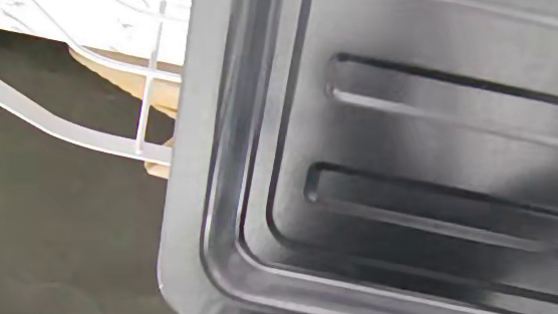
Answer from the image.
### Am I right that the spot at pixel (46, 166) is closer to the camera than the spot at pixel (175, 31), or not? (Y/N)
N

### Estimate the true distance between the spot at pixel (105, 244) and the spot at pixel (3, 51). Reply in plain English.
Estimated: 19.0 centimetres.

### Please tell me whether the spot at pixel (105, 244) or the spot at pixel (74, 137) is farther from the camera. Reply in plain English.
Farther: the spot at pixel (105, 244)

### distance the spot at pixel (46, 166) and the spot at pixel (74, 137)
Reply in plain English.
21.6 centimetres

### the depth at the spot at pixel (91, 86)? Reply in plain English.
Depth: 53.8 centimetres.

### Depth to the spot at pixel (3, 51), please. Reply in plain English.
I'd say 53.1 centimetres.

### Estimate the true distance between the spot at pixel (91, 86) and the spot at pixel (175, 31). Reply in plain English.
Around 16.8 centimetres, point to point.

